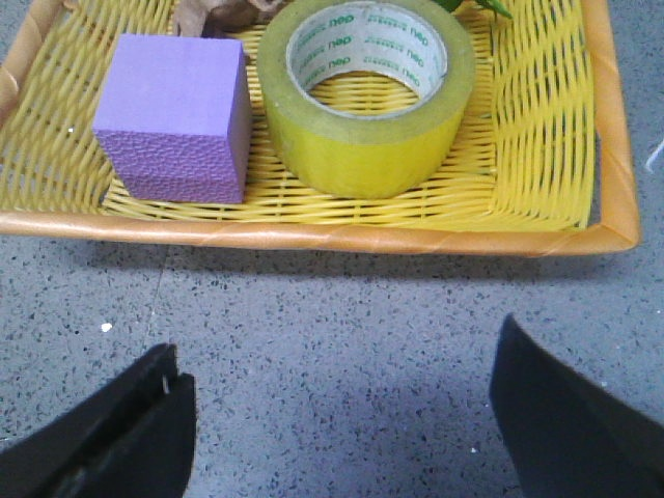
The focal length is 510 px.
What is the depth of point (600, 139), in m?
0.232
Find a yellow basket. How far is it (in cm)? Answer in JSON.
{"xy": [510, 192], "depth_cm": 26.7}
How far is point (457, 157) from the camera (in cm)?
29.2
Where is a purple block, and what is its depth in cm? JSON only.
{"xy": [171, 125], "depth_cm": 22.7}
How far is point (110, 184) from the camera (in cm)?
28.5
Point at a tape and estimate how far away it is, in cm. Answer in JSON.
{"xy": [344, 155], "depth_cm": 24.5}
